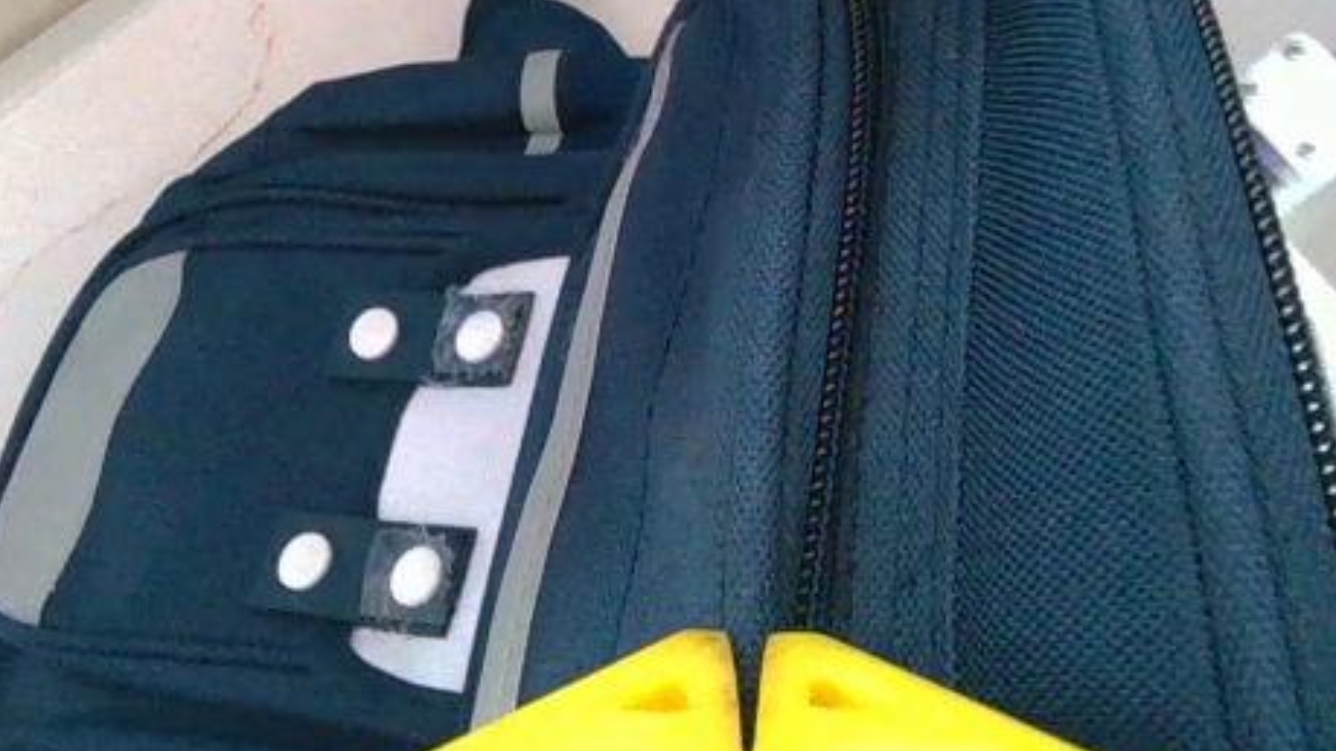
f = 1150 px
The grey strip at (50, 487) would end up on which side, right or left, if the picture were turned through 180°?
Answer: right
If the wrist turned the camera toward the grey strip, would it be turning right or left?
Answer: left
